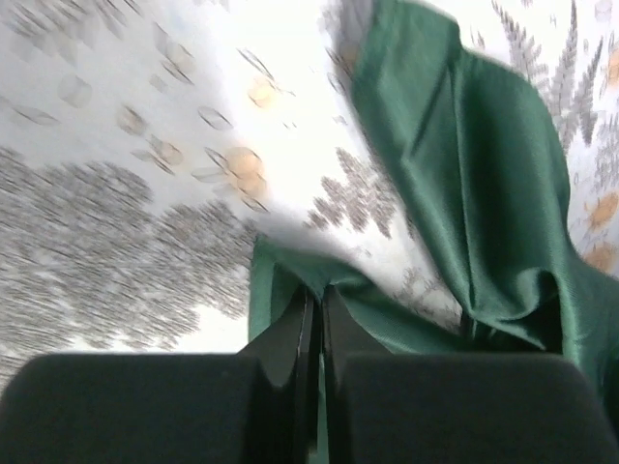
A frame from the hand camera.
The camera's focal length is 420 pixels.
Prompt: Need depth of the point at column 69, row 124 from the camera. (in centimetres) Leave out the unit.
Response: 11.9

Prompt: Which is nearer in depth, the point at column 154, row 220 or the point at column 500, row 335?
Response: point at column 154, row 220

Prompt: Tell me if the point at column 613, row 174 is nearer to the camera than 30 centimetres.
Response: yes

Prompt: Depth to the point at column 318, row 334, please. (in centimetres) Leave out the unit.
Response: 9.9

Prompt: For the log: distance between the point at column 318, row 334 and the point at column 69, row 124, in centimetres? Leave out the unit.
Response: 9.1

